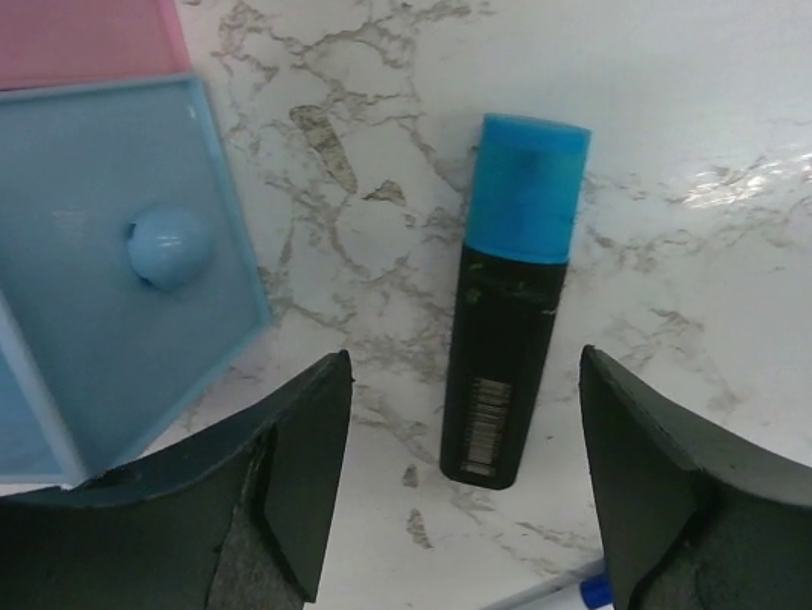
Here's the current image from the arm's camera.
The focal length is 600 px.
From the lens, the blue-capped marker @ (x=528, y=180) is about 138 mm away.
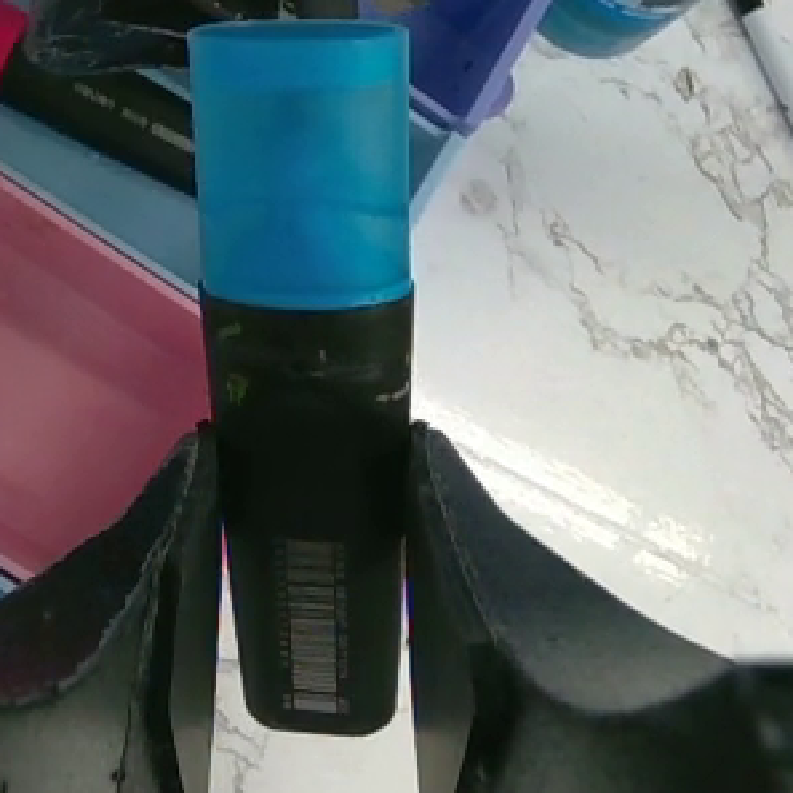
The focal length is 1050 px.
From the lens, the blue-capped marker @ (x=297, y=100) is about 119 mm away.
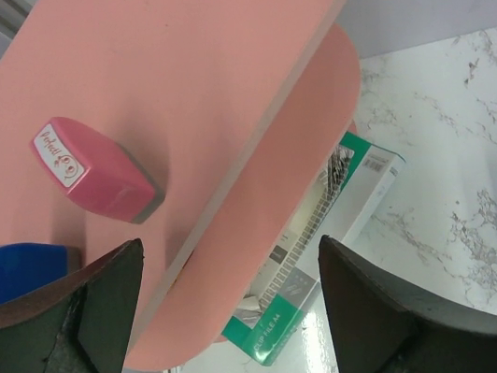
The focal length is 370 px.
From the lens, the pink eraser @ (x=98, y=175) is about 140 mm away.
